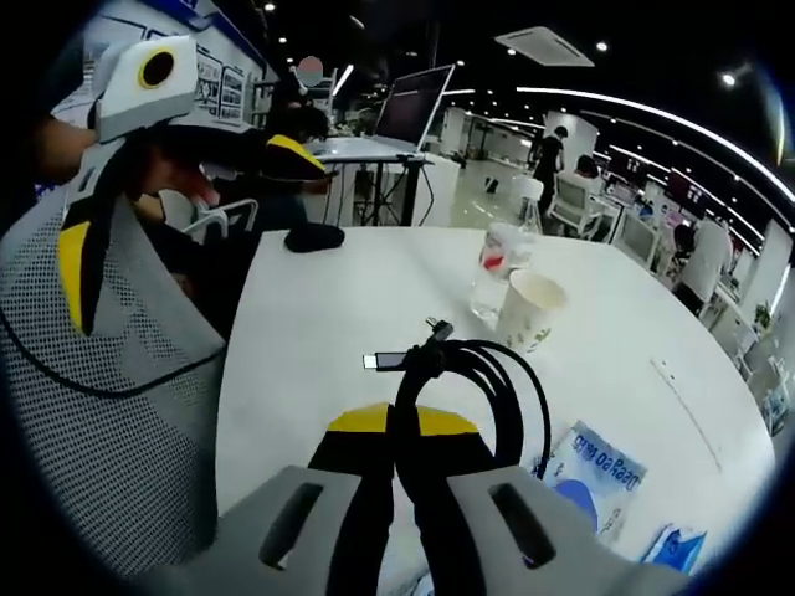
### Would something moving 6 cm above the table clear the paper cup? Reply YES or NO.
NO

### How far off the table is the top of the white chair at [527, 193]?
17.2 cm

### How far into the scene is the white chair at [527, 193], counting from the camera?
23.8 cm

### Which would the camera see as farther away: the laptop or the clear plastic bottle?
the laptop

